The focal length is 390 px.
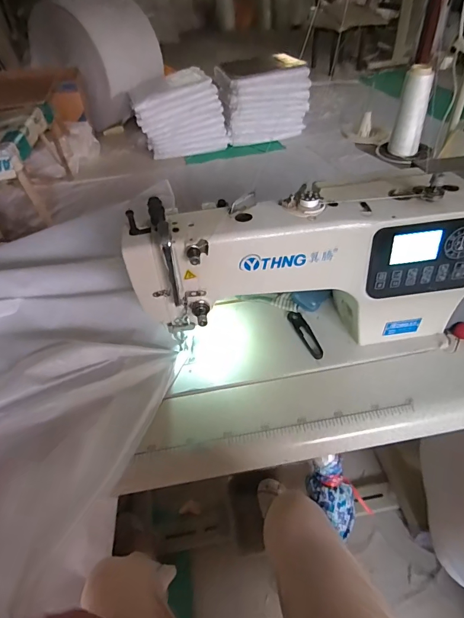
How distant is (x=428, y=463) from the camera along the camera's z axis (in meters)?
0.95

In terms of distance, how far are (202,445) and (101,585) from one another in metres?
0.27

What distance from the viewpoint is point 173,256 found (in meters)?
0.46

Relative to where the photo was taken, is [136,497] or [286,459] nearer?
[286,459]

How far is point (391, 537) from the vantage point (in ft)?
3.48

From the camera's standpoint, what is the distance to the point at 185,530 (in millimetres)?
1108

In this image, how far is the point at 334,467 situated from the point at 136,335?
41.7 cm

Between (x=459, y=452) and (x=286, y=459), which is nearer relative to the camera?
(x=286, y=459)

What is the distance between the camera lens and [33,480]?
445mm

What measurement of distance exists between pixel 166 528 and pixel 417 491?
2.320ft

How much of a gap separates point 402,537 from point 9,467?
3.414ft

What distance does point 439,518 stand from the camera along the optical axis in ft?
2.93

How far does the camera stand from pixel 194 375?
0.59 meters

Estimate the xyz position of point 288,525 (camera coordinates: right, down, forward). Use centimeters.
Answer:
(8.2, 31.6, 56.4)

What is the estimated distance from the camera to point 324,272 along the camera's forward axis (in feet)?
1.63

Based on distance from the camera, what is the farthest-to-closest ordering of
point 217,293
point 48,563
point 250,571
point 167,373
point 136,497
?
point 136,497 → point 250,571 → point 167,373 → point 217,293 → point 48,563

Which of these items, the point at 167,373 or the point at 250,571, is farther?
the point at 250,571

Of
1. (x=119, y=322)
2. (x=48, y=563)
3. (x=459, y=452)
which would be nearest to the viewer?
(x=48, y=563)

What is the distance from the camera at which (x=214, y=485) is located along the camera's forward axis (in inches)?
44.76

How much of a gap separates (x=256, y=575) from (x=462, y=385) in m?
0.81

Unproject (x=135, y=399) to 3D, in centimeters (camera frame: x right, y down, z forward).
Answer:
(-13.1, 12.3, 52.5)

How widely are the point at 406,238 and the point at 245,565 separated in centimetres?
98.3

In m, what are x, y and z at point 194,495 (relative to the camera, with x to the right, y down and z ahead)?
(-0.111, 0.546, 1.132)
